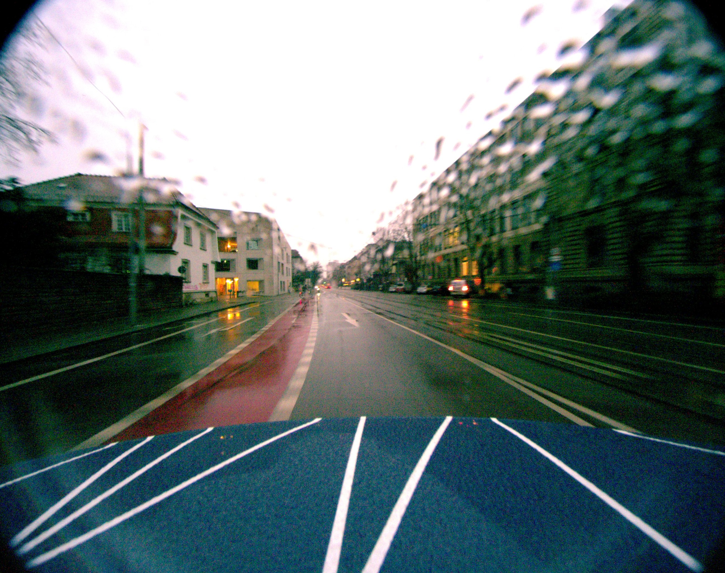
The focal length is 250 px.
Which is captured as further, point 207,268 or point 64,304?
point 207,268

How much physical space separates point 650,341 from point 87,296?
2019 cm

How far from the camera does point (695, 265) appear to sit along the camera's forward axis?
15.8 meters

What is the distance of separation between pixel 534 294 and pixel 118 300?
31441 millimetres

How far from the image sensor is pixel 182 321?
13.4 m

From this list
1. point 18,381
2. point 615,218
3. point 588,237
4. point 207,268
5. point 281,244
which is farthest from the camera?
point 281,244

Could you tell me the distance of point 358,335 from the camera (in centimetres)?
855

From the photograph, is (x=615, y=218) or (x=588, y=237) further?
(x=588, y=237)

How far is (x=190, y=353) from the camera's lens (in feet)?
22.9

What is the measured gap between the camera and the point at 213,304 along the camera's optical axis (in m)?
23.5

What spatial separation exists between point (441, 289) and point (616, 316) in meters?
19.7

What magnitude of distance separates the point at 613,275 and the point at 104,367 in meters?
26.8

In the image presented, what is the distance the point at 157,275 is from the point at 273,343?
17268 millimetres

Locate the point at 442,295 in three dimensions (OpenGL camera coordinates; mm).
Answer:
(9681, -812, -31356)

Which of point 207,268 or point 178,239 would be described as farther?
point 207,268

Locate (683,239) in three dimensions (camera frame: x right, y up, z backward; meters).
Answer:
(19.31, 3.01, -15.39)

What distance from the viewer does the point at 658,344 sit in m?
6.29

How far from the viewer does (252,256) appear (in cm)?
4174

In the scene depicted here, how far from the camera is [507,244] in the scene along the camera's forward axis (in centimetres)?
2860

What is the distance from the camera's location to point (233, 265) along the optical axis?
4172 centimetres

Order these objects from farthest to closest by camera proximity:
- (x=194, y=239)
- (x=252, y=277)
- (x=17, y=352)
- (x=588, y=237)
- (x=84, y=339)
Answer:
(x=252, y=277) > (x=194, y=239) > (x=588, y=237) > (x=84, y=339) > (x=17, y=352)

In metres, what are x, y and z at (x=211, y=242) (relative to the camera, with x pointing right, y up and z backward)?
(-16.04, 4.89, -26.74)

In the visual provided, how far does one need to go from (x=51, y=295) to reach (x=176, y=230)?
434 inches
